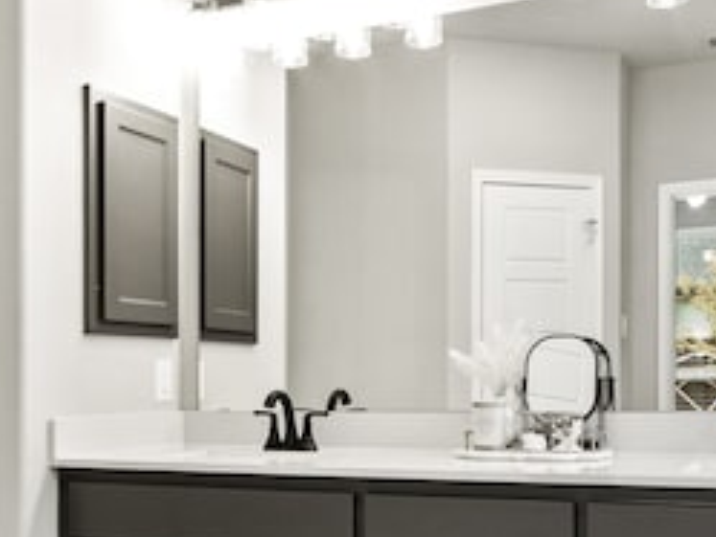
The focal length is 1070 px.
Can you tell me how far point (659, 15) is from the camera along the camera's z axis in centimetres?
274

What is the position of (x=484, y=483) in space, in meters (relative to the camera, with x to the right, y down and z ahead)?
(0.26, 0.45, 2.17)

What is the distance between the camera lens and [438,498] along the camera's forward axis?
221 centimetres

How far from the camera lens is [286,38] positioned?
10.5ft

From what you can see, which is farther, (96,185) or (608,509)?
(96,185)

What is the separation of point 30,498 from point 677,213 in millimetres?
1736

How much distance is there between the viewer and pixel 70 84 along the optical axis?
2.85 metres

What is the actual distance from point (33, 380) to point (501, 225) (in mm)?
1257

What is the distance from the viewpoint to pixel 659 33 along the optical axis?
8.99 ft

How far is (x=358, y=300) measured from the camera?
302 centimetres

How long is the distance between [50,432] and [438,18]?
1514 millimetres

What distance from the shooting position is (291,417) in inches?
113

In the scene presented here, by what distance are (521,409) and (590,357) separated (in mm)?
217

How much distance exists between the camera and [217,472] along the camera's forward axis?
2441 millimetres

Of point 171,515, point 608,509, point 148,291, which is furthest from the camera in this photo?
point 148,291

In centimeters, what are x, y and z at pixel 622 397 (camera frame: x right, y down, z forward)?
(66, 33, 265)

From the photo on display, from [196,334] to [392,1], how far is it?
1108 millimetres

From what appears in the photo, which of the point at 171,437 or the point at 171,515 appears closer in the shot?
the point at 171,515

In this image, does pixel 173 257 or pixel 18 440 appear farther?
pixel 173 257

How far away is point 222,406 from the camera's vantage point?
3.14 meters

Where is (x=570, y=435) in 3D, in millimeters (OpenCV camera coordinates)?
(525, 413, 2597)

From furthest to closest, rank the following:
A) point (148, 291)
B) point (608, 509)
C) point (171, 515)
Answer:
point (148, 291) > point (171, 515) > point (608, 509)

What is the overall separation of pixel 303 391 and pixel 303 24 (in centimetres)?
106
